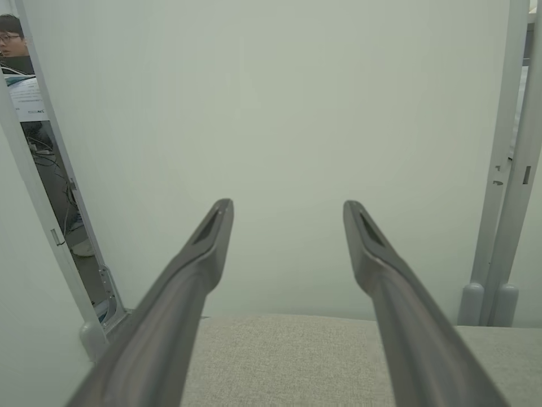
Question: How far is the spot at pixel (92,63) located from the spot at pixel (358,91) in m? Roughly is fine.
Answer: Approximately 0.57 m.

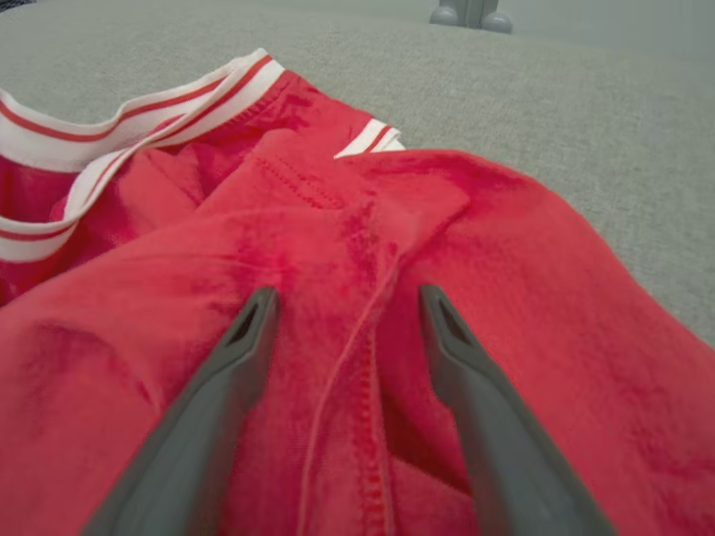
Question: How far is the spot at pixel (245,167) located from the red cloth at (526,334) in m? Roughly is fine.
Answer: Approximately 0.11 m.

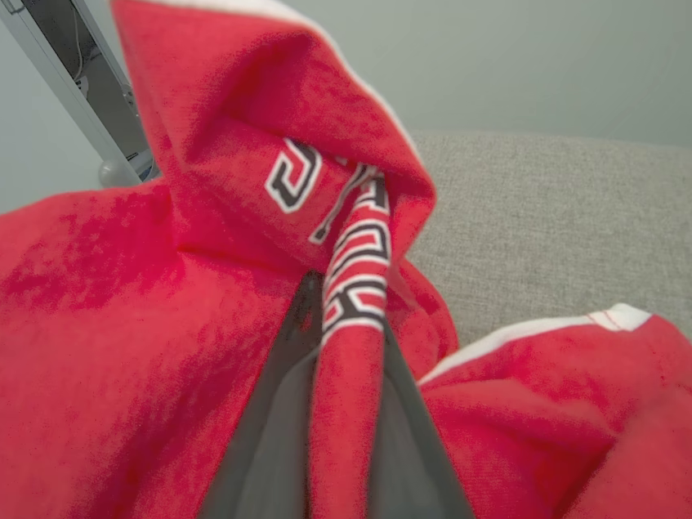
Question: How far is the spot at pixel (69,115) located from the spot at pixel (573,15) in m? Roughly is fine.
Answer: Approximately 0.55 m.

